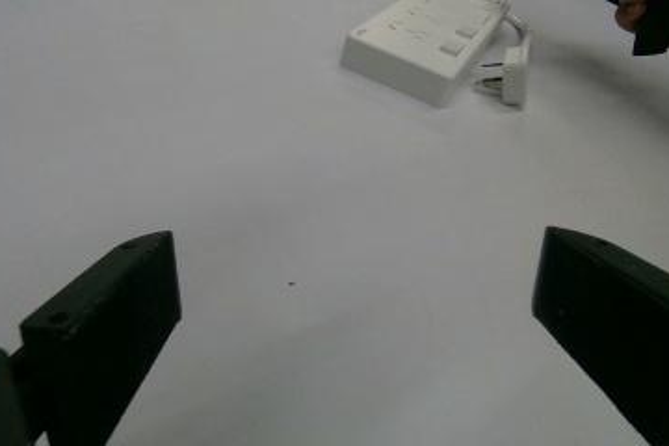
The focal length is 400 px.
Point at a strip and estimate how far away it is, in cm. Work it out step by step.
Location: (426, 36)
Endpoints: (342, 53), (528, 53)
Span in the image = 528 − 342 = 186 px
Real span ≈ 15.1 cm
Depth = focal length × real span / span in the image = 400 × 15.1 / 186 = 32.5 cm
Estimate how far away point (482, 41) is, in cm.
33.6
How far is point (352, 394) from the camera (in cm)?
15.0
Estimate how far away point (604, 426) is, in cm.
15.7
